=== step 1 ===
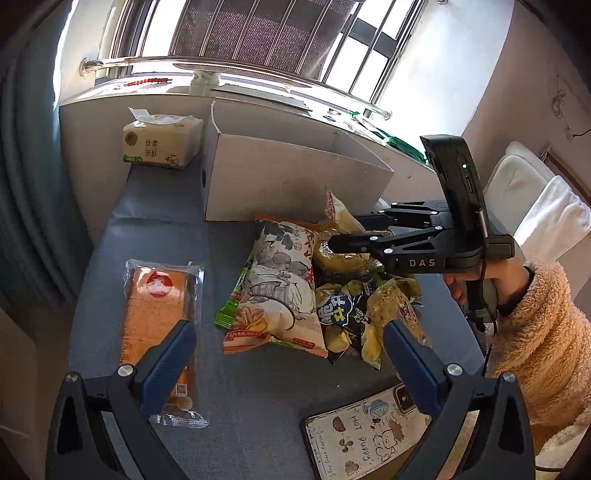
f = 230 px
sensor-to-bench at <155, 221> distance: 249mm
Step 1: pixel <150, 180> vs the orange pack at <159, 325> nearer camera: the orange pack at <159, 325>
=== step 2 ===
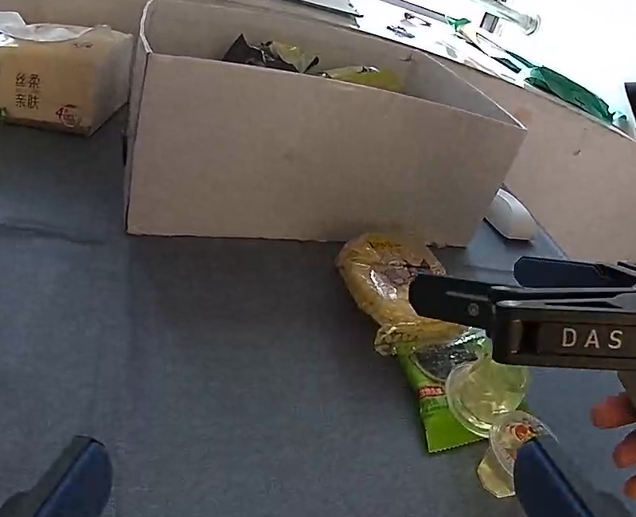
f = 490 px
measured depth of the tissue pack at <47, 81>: 349mm
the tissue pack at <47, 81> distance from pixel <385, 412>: 366mm
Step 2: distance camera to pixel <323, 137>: 300mm
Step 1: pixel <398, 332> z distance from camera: 94mm
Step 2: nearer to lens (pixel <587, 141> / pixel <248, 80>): pixel <248, 80>
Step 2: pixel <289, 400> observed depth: 236mm
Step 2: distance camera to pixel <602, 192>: 736mm
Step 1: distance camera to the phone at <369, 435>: 146mm
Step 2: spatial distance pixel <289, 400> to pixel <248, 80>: 174mm
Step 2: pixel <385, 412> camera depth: 247mm
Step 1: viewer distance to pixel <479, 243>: 133mm
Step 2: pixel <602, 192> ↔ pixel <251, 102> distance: 705mm
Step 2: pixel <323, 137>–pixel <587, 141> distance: 567mm
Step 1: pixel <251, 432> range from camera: 136mm
